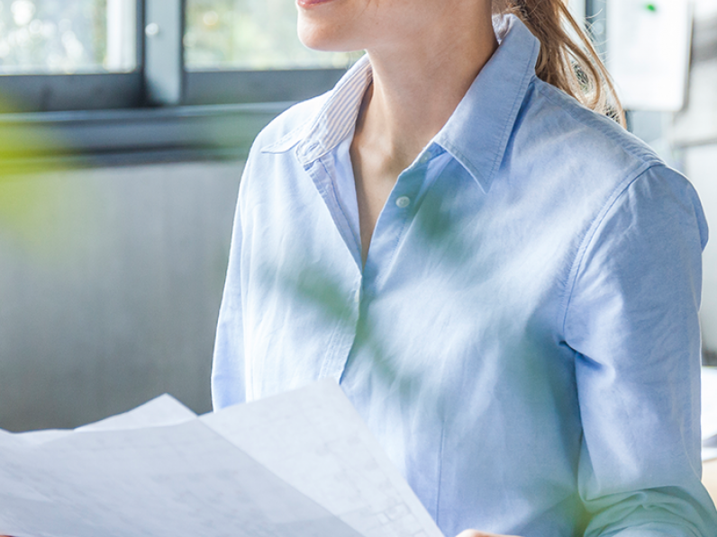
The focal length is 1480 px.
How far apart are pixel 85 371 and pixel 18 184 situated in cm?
212

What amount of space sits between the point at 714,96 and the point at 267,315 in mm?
3275

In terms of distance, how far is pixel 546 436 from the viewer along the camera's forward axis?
0.87 m

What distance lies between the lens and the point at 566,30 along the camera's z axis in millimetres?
1095

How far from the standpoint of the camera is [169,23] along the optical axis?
2.56m

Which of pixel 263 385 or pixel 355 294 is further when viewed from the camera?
pixel 263 385

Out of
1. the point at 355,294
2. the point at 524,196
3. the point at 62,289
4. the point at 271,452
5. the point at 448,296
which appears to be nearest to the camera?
the point at 355,294

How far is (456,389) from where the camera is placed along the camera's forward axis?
525 mm

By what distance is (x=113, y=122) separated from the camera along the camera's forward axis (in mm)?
2334

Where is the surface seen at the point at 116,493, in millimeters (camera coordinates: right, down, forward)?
(-112, 105, 700)

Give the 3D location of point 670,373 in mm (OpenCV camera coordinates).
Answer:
(182, 62, 859)

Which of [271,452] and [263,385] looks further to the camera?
[263,385]

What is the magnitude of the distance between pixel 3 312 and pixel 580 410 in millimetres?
1382

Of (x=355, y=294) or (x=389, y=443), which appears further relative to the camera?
(x=389, y=443)

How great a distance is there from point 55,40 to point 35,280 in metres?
0.54

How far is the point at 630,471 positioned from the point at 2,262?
43cm

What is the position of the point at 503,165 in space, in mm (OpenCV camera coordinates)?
(92, -65, 933)

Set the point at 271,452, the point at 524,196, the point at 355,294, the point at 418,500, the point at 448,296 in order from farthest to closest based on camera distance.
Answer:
the point at 524,196 → the point at 418,500 → the point at 271,452 → the point at 448,296 → the point at 355,294

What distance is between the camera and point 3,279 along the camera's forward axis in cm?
97

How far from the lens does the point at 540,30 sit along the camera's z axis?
3.53 ft

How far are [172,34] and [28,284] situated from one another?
614 millimetres

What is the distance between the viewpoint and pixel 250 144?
1.37 ft

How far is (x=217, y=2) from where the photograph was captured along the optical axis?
2.68m
